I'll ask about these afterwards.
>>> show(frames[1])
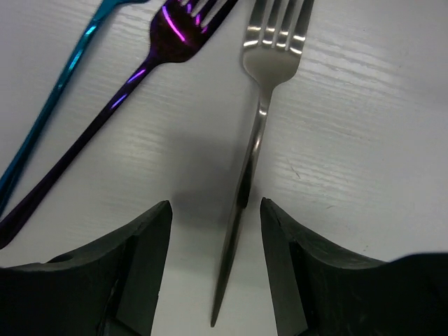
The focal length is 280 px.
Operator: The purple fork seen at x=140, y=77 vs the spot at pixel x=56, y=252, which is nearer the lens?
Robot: Should be the purple fork seen at x=140, y=77.
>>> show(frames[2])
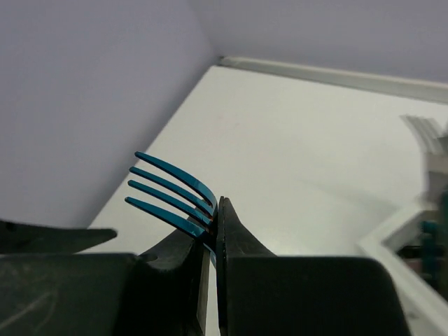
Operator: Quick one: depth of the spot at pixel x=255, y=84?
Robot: Roughly 57.9 centimetres.
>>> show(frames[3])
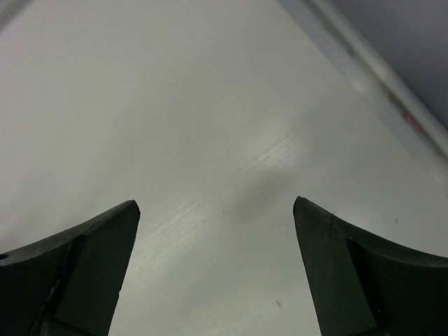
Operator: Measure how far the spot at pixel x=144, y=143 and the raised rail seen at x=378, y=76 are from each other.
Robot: My estimate is 26.4 centimetres.
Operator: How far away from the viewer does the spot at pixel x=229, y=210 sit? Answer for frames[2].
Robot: Around 12.3 centimetres.
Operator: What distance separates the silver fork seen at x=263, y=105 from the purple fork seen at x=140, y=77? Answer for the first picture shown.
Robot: approx 6.1 centimetres
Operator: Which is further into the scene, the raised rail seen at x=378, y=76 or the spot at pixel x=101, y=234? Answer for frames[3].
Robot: My answer is the raised rail seen at x=378, y=76.
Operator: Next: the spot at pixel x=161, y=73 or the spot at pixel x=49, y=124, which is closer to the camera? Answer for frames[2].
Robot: The spot at pixel x=49, y=124 is closer.
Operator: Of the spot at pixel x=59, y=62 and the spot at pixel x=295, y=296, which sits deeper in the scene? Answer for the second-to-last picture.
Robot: the spot at pixel x=59, y=62
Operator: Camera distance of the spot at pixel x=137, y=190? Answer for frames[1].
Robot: Depth: 15.6 centimetres.
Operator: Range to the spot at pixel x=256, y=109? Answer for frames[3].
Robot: Roughly 29.4 centimetres.
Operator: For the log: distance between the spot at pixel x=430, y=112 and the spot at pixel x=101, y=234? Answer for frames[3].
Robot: Estimated: 31.8 centimetres.
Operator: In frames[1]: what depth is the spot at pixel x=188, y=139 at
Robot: 14.5 centimetres, roughly.
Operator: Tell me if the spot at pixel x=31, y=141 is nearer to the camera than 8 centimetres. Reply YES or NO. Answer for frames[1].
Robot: NO.
